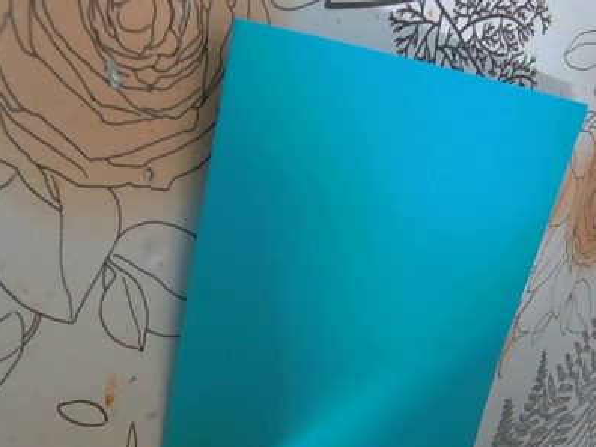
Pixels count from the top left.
Could you estimate how far the spot at (104, 389) is from the camera, in inches? Roughly is fine.
3 in

what depth is the spot at (211, 59) at
In inches, please. Roughly is fine.
3 in

Of the two, the spot at (288, 255) and the spot at (483, 21), which one is farther back?
The spot at (483, 21)

Measure the straight-line distance from the spot at (483, 21) to the spot at (104, 389). In inches, please. Roughly is fine.
3 in

Camera-to-spot at (432, 91) range, in inches? Roughly is fine.
4 in

9 in — is the spot at (386, 301) closer than that to the camera?
Yep

Report the depth value at the spot at (187, 420). In inches, please. Roughly is fine.
3 in

